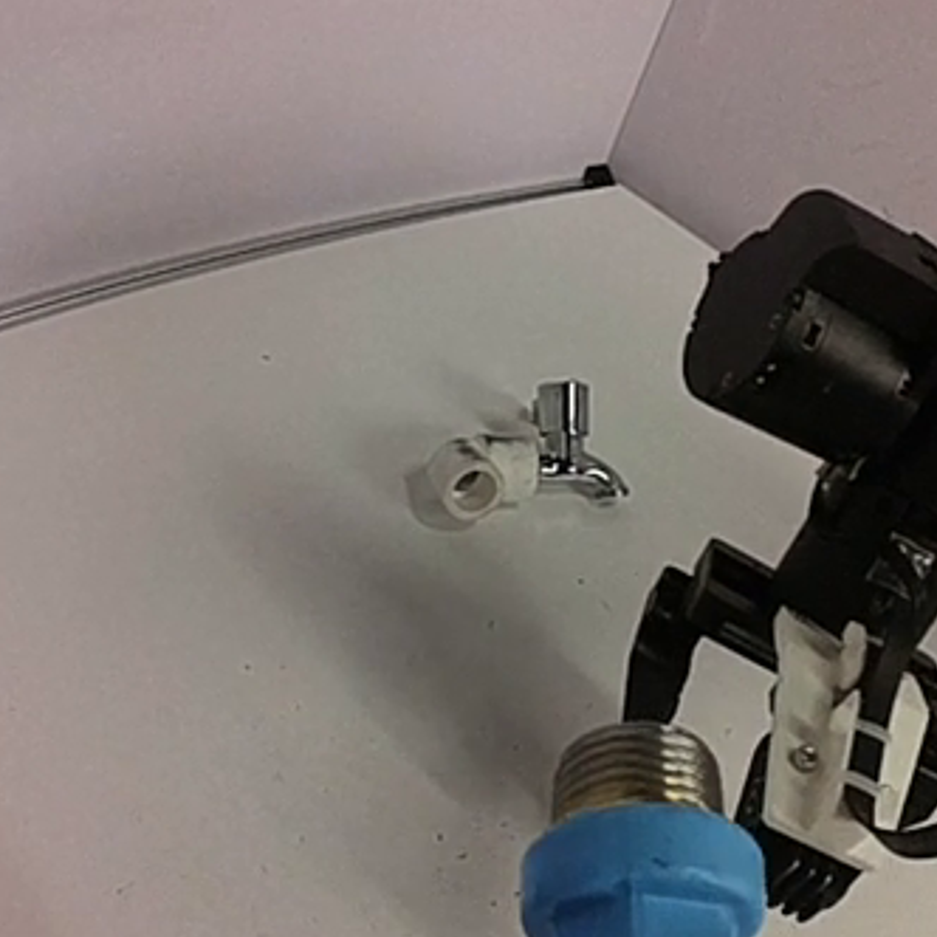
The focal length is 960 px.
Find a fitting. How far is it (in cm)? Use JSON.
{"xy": [642, 881], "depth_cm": 9.2}
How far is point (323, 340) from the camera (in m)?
0.58
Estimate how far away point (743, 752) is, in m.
0.47
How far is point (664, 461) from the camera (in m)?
0.61
